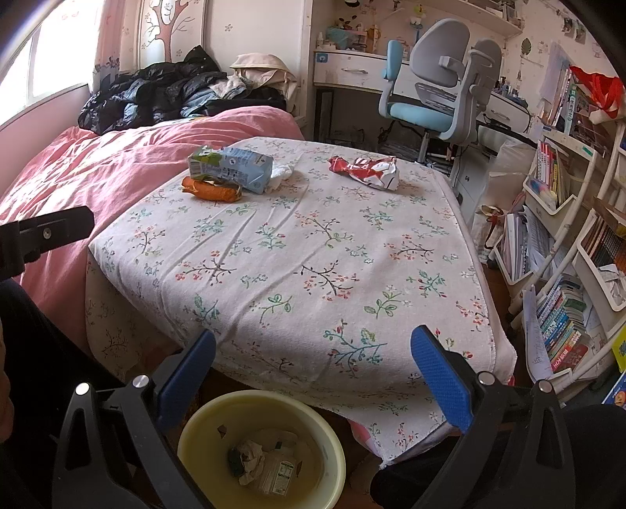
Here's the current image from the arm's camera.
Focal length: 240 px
I'm trying to figure out if pixel 283,158 or pixel 430,280 is closer to the camera. Which? Reply in plain English.
Pretty sure it's pixel 430,280.
Which one is closer to the lens, pixel 233,197 or pixel 213,138, in this image? Reply in plain English.
Pixel 233,197 is closest.
How far do you reckon pixel 213,138 is from pixel 233,197? Roughly is fine. Reply in plain English.
Best guess: 301 millimeters.
Pixel 308,132 — depth? Roughly is fine. Reply in plain English.
Pixel 308,132 sits about 1198 millimeters away.
